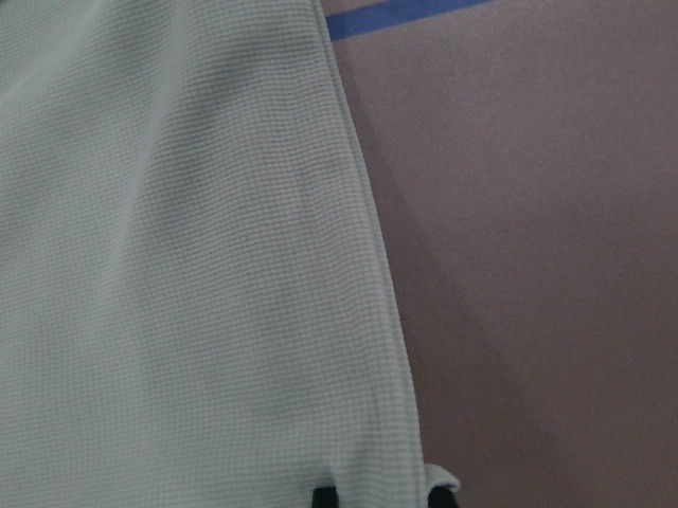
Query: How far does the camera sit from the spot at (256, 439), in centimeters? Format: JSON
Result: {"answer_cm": 17}
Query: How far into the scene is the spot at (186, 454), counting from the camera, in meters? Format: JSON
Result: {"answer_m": 0.17}
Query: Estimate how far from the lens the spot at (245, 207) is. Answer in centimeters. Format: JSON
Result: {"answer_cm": 18}
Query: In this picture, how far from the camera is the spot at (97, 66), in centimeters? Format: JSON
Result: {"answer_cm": 19}
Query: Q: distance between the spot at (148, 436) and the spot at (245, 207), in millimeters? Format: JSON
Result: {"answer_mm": 91}
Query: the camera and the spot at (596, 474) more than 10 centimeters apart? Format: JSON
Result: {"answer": true}
